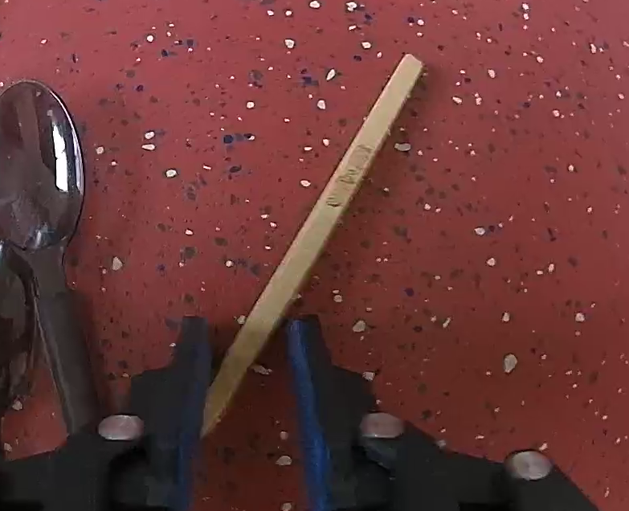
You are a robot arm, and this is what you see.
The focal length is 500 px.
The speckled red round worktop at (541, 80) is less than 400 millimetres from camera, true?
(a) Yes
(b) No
(a) Yes

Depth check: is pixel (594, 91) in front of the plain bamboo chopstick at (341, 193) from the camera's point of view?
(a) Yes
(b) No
(b) No

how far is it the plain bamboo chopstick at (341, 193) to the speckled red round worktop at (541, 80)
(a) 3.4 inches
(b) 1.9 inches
(a) 3.4 inches

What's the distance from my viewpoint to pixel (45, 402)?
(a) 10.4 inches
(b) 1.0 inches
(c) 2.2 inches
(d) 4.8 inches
(d) 4.8 inches

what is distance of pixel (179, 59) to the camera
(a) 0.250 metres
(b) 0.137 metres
(b) 0.137 metres

